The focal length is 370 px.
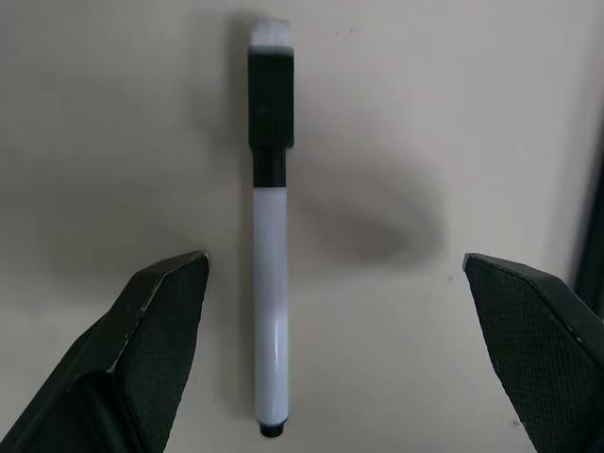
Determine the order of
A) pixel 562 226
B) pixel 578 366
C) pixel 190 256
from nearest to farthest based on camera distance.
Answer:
pixel 578 366 < pixel 190 256 < pixel 562 226

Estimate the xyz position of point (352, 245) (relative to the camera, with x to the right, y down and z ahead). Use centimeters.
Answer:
(1.4, 0.5, 10.7)

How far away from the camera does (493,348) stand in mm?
87

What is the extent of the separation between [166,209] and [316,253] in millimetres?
43

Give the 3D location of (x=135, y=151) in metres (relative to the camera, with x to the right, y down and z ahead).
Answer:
(-0.044, -0.020, 0.097)

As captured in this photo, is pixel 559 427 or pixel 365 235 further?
pixel 365 235

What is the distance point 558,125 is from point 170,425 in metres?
0.132

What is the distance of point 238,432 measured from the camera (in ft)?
0.366

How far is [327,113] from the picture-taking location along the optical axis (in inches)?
3.91

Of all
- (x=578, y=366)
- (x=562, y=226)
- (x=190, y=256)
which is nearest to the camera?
(x=578, y=366)

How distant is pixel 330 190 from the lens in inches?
4.08

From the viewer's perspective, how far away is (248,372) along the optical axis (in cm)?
11.0

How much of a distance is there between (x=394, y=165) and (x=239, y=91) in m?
0.047

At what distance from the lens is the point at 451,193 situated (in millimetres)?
109

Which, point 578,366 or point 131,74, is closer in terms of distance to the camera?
point 578,366

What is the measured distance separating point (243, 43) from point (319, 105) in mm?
25

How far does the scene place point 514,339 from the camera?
7.7 cm

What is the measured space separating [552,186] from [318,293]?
0.264 feet

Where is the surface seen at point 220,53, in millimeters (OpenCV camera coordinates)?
(-21, -45, 94)

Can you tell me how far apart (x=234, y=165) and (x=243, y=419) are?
76mm

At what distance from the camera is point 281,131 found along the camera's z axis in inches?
3.69

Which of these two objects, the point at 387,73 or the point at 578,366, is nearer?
the point at 578,366

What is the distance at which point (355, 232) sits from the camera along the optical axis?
10.7 cm
